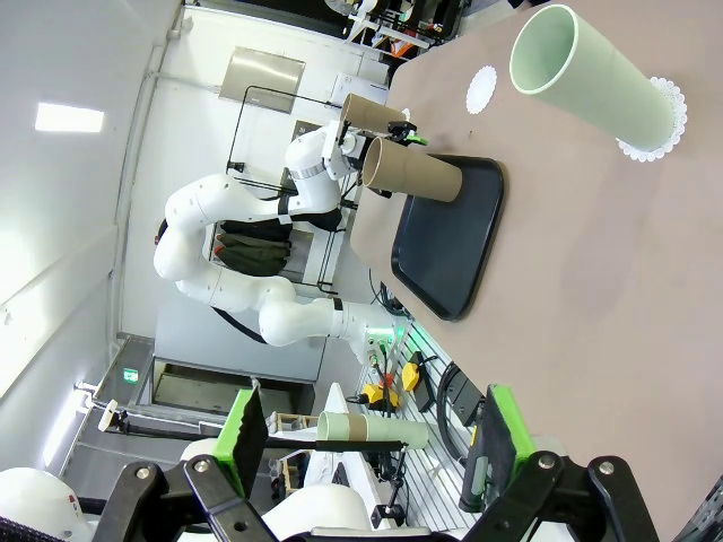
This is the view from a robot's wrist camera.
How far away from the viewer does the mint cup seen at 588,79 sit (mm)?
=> ~250 millimeters.
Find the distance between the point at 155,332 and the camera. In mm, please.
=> ~4549 millimeters.
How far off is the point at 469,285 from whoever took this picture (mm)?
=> ~611 millimeters.
